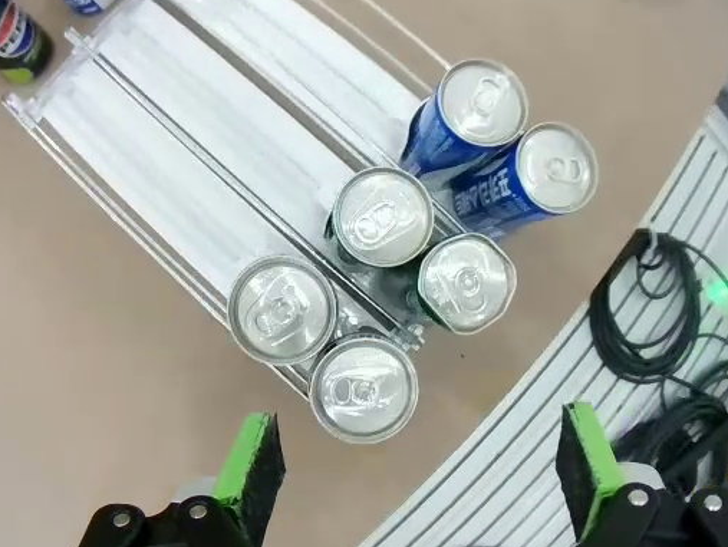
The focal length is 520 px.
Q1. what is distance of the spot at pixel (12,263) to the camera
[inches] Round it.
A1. Maybe 15 in.

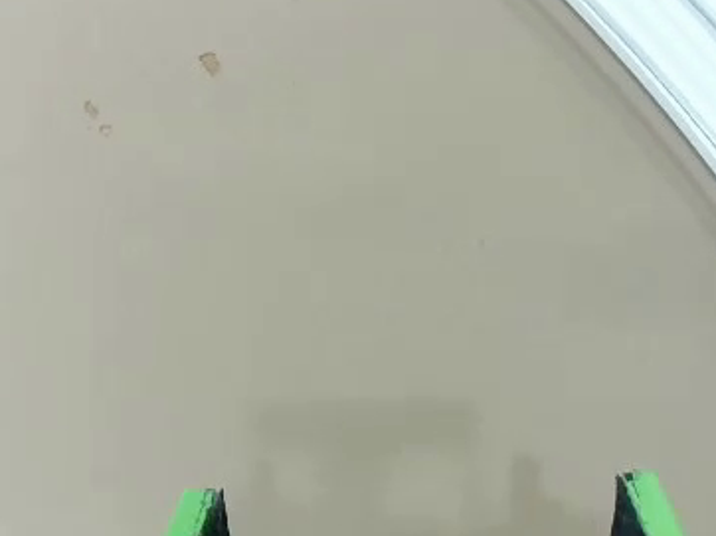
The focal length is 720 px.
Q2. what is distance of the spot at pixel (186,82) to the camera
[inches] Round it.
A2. Maybe 11 in.

